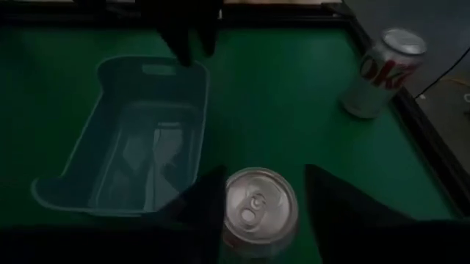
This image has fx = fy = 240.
distance, fingertips to the can at (392, 59) - 29.3 cm.
